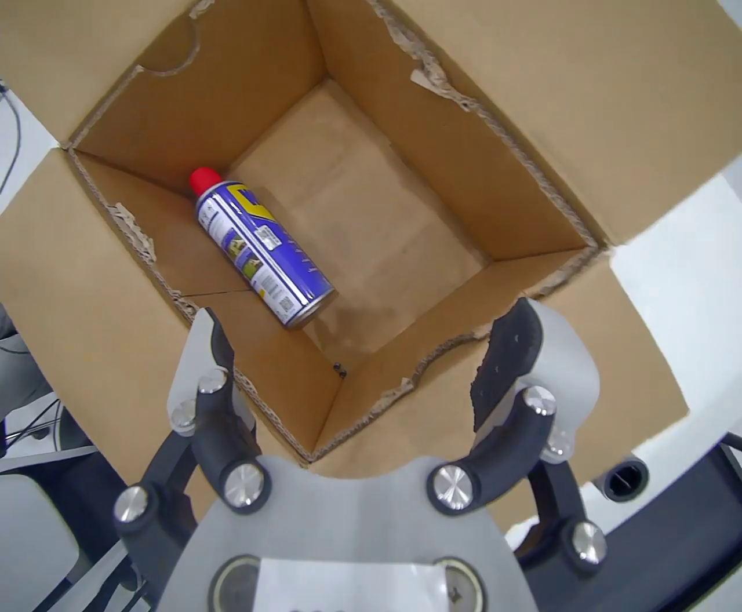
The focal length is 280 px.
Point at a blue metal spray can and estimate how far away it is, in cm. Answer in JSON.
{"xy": [264, 249], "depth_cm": 26.8}
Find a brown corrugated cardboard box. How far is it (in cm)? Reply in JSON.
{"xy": [475, 116], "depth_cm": 16.3}
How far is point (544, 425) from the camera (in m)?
0.065
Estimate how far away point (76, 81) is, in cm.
17.8
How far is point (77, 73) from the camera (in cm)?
17.7
